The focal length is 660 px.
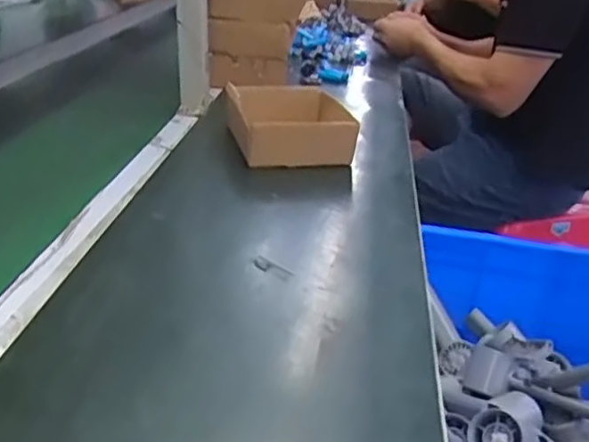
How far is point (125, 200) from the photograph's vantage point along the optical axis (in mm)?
672

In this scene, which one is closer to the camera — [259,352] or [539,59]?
[259,352]

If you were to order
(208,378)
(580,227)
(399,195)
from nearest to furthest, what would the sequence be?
(208,378), (399,195), (580,227)

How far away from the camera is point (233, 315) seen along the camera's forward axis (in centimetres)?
51.8

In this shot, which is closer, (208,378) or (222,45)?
(208,378)

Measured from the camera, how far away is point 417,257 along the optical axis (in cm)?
61.4

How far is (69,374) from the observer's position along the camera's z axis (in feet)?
1.448

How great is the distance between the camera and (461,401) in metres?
0.740

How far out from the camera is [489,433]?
66.2 cm

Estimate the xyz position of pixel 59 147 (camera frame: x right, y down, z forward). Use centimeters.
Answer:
(-39.2, -12.2, 107.9)

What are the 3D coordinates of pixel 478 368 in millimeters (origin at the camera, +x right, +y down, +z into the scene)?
(217, 174, 784)

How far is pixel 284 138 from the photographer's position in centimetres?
77.6

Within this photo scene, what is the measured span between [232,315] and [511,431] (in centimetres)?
32.0

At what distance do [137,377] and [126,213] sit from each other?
0.250m

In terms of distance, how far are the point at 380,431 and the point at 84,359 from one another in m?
0.210

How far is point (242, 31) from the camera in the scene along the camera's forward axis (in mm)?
1075

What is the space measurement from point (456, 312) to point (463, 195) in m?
0.458

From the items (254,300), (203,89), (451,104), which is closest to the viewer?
(254,300)

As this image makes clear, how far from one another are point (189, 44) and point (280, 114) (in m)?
0.166

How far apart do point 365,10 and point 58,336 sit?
5.077ft

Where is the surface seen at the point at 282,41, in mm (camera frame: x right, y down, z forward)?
(-21, -293, 1070)

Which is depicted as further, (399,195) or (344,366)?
(399,195)

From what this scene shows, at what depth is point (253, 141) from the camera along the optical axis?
788 millimetres
